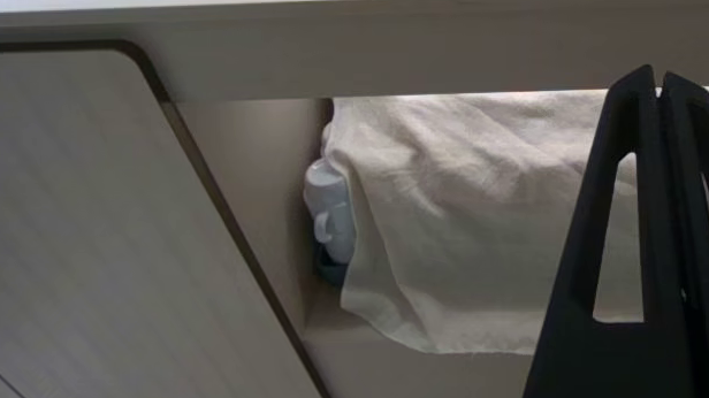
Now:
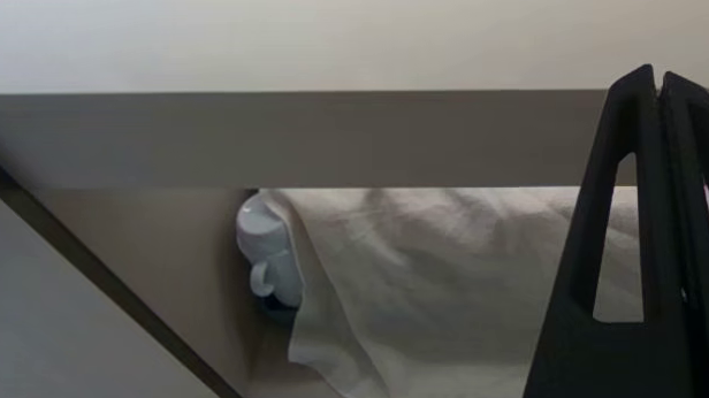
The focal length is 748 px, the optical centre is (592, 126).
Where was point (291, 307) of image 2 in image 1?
[341, 262]
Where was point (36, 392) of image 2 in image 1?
[129, 327]
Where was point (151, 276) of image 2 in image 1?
[243, 203]
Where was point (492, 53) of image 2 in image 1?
out of view
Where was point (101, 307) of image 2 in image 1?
[207, 221]
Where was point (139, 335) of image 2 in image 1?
[230, 254]
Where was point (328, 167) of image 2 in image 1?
[404, 69]
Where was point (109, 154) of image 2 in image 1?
[245, 62]
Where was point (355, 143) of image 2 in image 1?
[426, 45]
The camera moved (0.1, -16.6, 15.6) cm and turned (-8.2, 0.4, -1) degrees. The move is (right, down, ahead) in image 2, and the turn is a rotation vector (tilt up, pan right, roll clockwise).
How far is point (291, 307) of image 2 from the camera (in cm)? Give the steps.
Match in image 1: (341, 262)
Lens distortion: small
With the camera's turn undone = (341, 262) rotated by (8.2, -0.4, 1) degrees = (338, 149)
Parallax in y = 149 − 307 = -158 px
Pixels from centre = 149 − 126 = 23 px
Depth = (focal length × move down − pixels from centre × move ahead) / parallax = (748 × (-16.6) − 23 × 15.6) / (-158) = (-12416.8 − 358.8) / (-158) = -12775.6 / (-158) = 80.9 cm
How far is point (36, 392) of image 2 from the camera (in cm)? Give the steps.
Match in image 1: (129, 327)
Lens distortion: small
With the camera's turn undone = (129, 327) rotated by (8.2, -0.4, 1) degrees = (132, 208)
Parallax in y = 208 − 392 = -184 px
Pixels from centre = 208 − 126 = 82 px
Depth = (focal length × move down − pixels from centre × move ahead) / parallax = (748 × (-16.6) − 82 × 15.6) / (-184) = (-12416.8 − 1279.2) / (-184) = -13696 / (-184) = 74.4 cm
